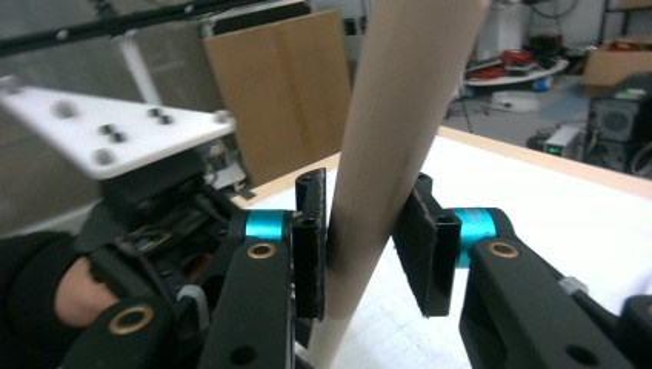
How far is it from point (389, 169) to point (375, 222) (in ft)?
0.057

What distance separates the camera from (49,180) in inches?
80.47

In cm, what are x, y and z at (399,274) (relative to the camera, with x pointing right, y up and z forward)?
(8.1, -10.0, 37.0)

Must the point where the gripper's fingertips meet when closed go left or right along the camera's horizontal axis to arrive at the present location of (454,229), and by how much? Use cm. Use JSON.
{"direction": "right", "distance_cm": 2.0}

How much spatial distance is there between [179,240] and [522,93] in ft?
9.523

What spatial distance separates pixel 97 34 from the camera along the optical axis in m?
0.931

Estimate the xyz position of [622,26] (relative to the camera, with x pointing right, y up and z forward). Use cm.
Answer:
(214.3, 113.7, 240.8)

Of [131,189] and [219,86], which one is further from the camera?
[219,86]

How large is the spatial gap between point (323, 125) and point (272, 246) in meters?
1.952

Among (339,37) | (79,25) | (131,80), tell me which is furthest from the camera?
(131,80)

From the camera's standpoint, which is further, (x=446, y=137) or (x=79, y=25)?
(x=79, y=25)

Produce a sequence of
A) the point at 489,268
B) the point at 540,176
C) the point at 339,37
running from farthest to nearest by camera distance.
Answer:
the point at 339,37, the point at 540,176, the point at 489,268

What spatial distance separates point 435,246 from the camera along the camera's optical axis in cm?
7.6

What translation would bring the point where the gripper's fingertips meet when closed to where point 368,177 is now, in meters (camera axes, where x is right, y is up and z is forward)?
(0.001, 0.008, -0.034)

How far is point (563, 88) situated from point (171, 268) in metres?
3.049

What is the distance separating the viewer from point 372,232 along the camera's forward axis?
0.089 meters

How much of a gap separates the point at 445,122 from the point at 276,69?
4.191ft

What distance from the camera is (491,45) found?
2703mm

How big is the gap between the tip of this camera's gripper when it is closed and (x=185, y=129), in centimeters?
8.6

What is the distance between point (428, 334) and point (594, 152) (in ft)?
5.241

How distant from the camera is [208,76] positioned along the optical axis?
2.230m

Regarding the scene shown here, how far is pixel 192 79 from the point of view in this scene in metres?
2.187

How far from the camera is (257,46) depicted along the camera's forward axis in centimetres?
171.3

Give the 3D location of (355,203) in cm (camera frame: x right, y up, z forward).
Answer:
(0.8, -0.5, 8.4)

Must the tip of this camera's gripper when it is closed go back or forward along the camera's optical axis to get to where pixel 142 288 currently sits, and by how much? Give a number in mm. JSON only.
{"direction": "forward", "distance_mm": 37}

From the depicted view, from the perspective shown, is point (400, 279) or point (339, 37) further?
point (339, 37)

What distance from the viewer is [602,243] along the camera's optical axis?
345 millimetres
